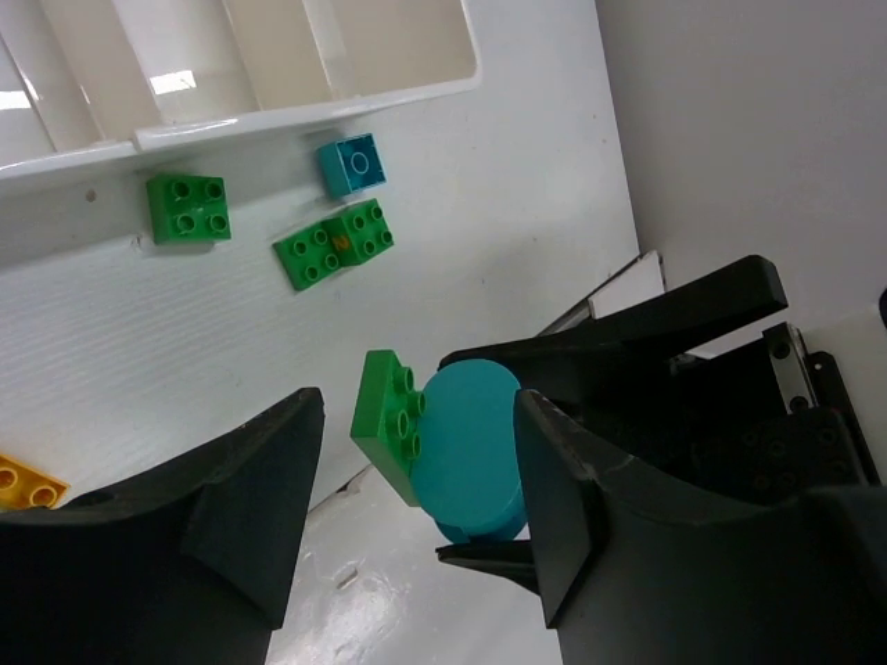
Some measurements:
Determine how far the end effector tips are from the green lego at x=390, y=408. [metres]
0.029 m
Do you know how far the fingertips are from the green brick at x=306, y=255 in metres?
0.200 m
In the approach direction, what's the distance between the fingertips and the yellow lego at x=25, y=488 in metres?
0.009 m
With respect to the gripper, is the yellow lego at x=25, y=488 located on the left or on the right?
left
